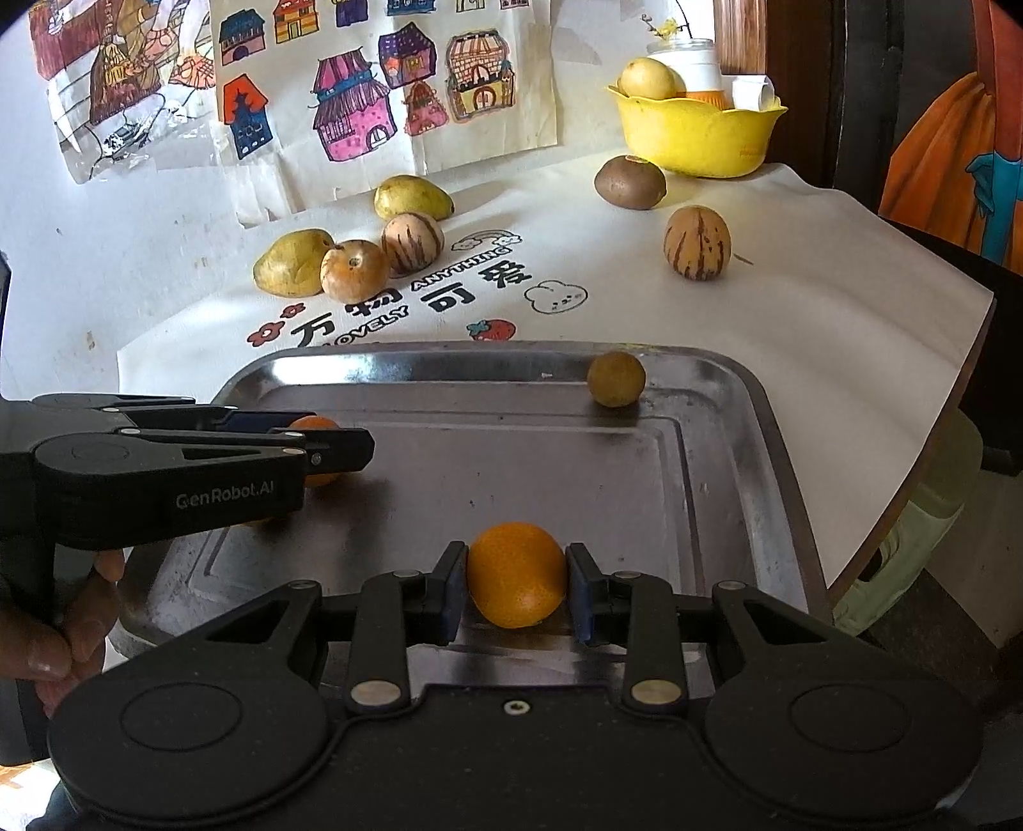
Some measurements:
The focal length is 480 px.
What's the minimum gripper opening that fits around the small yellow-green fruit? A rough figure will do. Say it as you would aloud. Three centimetres.
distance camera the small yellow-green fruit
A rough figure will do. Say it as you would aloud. Twenty-two centimetres.
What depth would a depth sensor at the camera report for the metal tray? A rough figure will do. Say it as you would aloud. Twenty centimetres.
